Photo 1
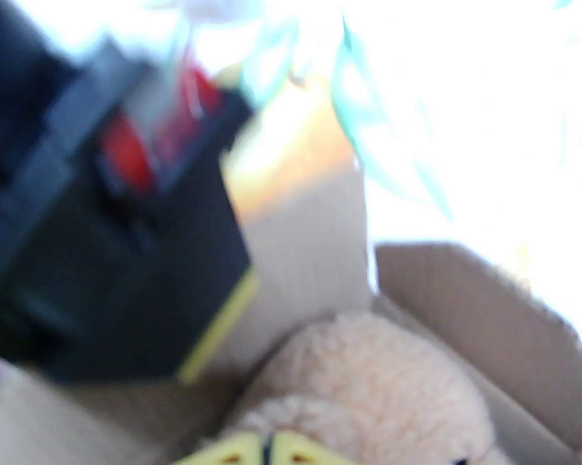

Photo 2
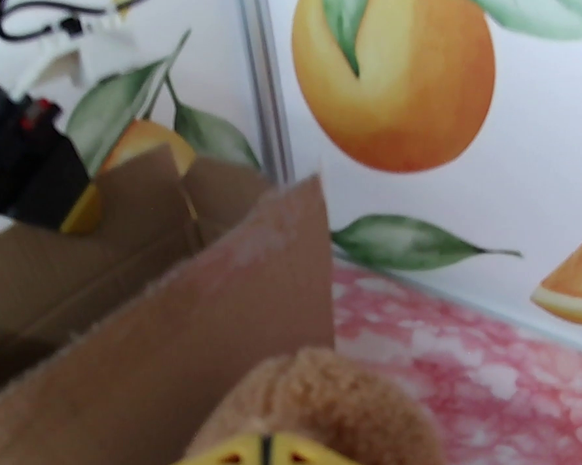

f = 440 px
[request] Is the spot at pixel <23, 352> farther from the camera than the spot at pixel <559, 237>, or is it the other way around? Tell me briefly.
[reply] The more distant is the spot at pixel <559, 237>.
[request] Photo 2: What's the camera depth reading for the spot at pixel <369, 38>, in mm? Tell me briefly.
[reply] I'd estimate 454 mm.
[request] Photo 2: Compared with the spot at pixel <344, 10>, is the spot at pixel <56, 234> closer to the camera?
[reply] yes
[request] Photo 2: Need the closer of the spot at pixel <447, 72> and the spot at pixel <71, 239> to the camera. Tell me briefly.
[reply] I'd say the spot at pixel <71, 239>.
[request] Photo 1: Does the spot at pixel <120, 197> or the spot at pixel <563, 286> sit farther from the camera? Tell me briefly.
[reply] The spot at pixel <563, 286> is further away.
